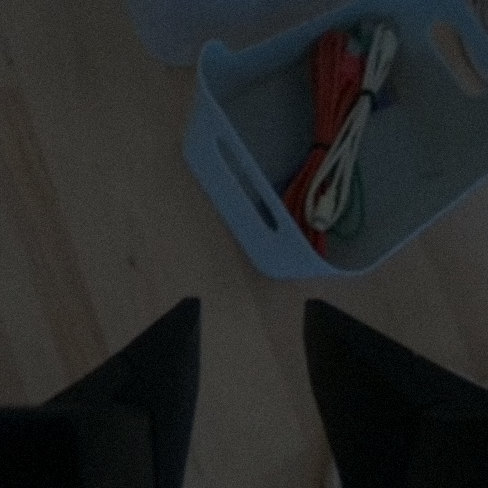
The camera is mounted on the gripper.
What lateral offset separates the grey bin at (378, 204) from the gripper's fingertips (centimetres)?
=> right 10.7 centimetres
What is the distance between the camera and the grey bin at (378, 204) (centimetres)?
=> 31.7 centimetres
